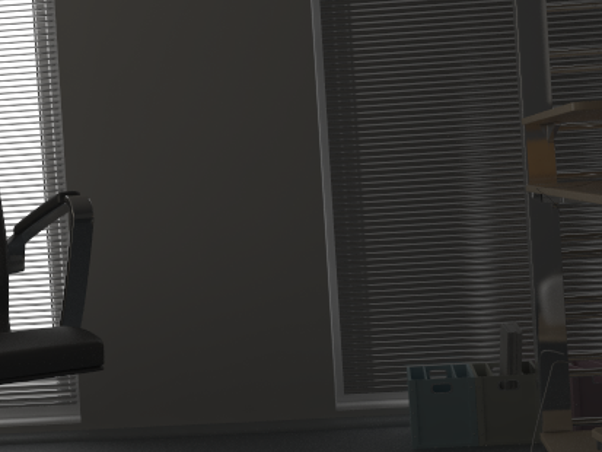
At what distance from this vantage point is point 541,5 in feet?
10.1

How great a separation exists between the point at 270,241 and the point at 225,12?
723mm

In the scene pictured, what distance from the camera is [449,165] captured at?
13.2 ft

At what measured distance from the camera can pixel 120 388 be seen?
406 centimetres

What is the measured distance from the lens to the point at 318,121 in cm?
403

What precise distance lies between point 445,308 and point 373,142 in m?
0.56

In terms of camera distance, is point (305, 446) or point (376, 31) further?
point (376, 31)

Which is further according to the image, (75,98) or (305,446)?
(75,98)

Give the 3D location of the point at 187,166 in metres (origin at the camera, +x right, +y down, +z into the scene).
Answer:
(-0.35, -0.18, 4.01)

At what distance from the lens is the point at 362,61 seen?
404 centimetres

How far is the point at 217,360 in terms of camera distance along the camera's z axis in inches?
159

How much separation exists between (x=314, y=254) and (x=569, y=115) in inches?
61.8

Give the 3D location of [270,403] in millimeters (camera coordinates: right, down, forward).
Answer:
(-96, 548, 4032)

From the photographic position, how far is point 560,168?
4014mm

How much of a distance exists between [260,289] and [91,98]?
797mm

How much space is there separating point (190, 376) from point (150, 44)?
1042 mm

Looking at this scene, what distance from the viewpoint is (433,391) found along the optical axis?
3.89m

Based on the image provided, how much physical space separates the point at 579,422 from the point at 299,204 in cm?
121

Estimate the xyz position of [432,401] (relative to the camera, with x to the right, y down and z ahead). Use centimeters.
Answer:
(37, 49, 365)

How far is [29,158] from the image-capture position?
13.9 feet
